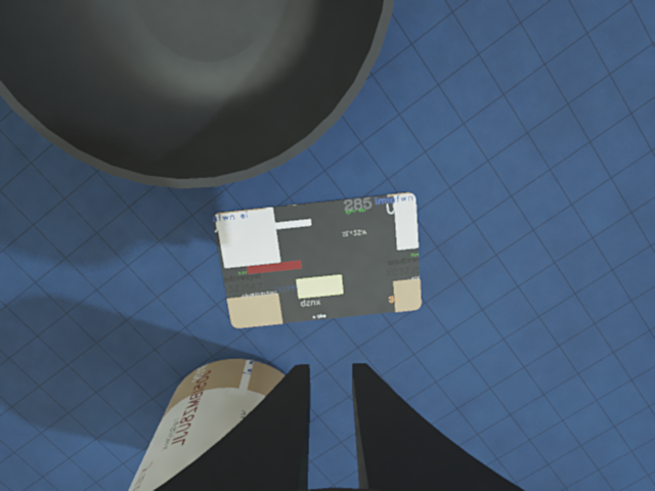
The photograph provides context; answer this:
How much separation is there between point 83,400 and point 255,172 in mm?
157

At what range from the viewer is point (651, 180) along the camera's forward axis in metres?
0.214

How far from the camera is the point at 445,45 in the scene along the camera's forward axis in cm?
19.7

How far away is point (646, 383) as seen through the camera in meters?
0.244

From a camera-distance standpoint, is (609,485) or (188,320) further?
(609,485)

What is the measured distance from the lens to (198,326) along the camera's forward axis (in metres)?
0.232

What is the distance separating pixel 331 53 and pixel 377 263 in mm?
90

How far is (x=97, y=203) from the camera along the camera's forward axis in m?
0.214

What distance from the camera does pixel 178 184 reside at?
16.2 centimetres

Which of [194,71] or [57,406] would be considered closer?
[194,71]

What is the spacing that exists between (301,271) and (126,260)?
0.076 m

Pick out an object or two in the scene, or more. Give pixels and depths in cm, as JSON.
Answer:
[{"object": "card", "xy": [319, 260], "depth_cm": 22.2}]

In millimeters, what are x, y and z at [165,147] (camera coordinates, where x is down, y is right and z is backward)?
(-34, -57, -179)

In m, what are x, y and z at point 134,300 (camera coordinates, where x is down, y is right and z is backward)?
(0.024, -0.086, -0.227)

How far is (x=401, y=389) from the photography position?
24.3 cm

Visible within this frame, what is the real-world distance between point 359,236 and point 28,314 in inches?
6.01

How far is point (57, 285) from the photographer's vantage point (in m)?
0.225

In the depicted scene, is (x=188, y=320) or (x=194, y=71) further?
(x=188, y=320)
